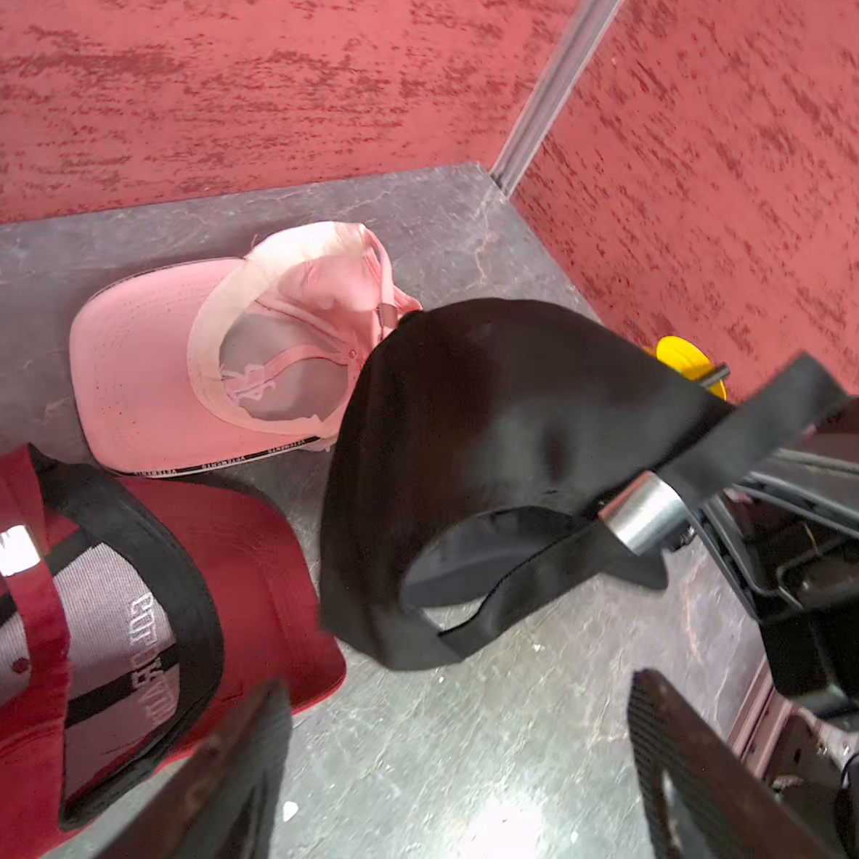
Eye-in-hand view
Ranking the objects by how close they appear to the image's bottom edge, closest first, does the pink cap at pixel 144,380 rank above the buckle? Answer: no
Would turning the camera to the left make the buckle drift toward the edge of the frame? Answer: yes
Which of the pink cap at pixel 144,380 or the buckle would a ball rolled straight from the camera at constant speed hit first, if aimed at each in turn? Answer: the buckle
Turn the picture upside down. Is the pink cap at pixel 144,380 now to the right or left of the buckle? Answer: right
Which border of the image, left or right, is farther from the pink cap at pixel 144,380? Answer: right
